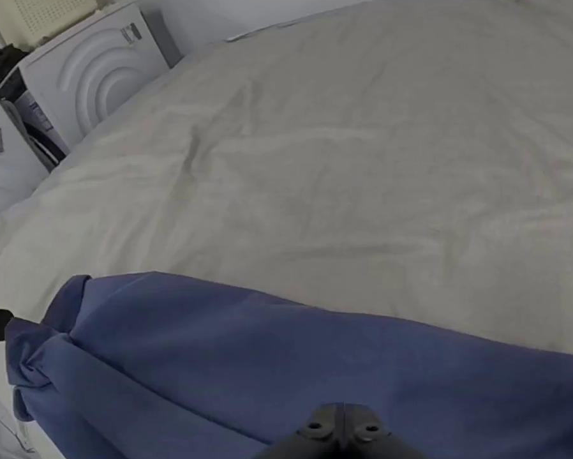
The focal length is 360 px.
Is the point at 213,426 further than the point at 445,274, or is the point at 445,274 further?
the point at 445,274

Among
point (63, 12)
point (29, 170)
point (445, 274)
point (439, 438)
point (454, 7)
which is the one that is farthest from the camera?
point (63, 12)

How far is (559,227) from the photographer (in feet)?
0.632

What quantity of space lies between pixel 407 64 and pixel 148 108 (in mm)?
639

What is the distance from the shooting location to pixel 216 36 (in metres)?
1.320

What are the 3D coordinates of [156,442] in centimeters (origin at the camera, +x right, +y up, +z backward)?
(-8.6, -13.0, -19.5)

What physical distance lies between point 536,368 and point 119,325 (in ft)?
0.968

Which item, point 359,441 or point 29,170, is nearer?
point 359,441

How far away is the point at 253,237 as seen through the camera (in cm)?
30.7

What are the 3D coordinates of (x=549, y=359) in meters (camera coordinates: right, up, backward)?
(0.125, -0.063, -0.135)

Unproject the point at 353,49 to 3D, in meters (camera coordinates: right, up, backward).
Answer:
(0.107, 0.314, -0.576)

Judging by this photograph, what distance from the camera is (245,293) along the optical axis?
0.832 feet

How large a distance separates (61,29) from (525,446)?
5.627 ft

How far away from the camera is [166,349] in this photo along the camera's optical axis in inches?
9.67

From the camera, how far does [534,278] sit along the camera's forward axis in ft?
0.587

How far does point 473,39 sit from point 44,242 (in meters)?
0.746

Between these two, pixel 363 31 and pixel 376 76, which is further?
pixel 363 31

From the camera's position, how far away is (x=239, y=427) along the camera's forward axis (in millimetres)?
182

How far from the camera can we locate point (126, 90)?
1.224 m

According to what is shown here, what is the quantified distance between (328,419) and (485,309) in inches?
5.40

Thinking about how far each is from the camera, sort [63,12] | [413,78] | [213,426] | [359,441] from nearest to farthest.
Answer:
[359,441] → [213,426] → [413,78] → [63,12]

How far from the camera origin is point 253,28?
1220 mm

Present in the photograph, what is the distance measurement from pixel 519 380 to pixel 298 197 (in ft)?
0.760
